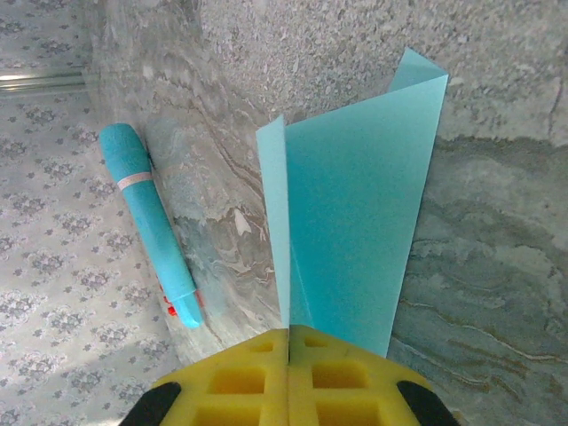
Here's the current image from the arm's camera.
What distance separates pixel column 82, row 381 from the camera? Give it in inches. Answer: 24.7 inches
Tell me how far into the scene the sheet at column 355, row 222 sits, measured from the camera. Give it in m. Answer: 0.122 metres
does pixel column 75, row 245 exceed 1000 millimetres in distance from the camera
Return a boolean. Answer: False
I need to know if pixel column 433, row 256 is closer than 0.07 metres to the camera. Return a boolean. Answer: False
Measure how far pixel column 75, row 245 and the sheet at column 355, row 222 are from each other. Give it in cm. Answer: 69.1 centimetres
